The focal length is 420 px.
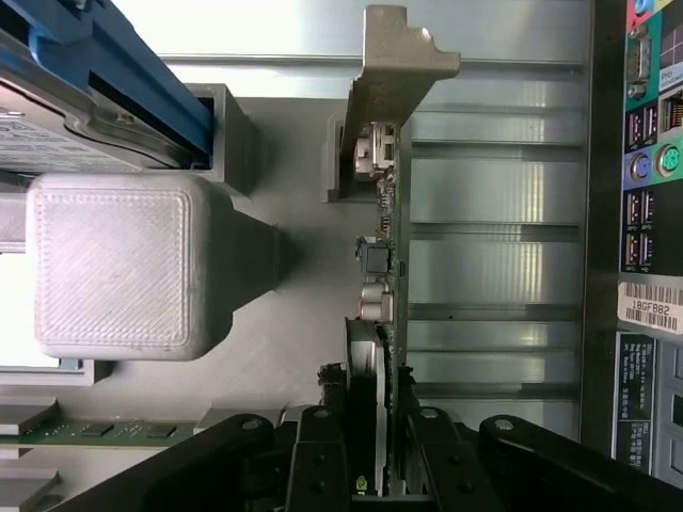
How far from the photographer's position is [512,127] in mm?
202

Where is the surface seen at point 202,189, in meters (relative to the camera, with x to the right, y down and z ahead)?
(-0.021, -0.011, 0.063)

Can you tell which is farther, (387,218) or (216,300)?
(387,218)

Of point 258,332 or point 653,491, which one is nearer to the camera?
point 653,491

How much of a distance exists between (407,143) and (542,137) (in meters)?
0.07

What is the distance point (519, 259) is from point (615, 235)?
0.04 metres

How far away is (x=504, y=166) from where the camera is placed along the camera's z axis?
0.20m

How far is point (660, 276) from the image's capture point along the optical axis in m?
0.17

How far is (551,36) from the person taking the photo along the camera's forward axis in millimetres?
200

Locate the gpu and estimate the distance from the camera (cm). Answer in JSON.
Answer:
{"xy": [386, 250], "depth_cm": 14.6}

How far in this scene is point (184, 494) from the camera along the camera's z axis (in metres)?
0.08

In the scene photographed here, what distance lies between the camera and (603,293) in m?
0.19

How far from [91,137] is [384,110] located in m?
0.08

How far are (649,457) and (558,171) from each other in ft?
0.46

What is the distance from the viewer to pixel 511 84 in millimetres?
201

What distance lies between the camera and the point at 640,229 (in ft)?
0.58

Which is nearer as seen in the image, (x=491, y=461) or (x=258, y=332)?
(x=491, y=461)

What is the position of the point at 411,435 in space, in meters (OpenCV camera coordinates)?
(0.017, 0.042, 0.102)
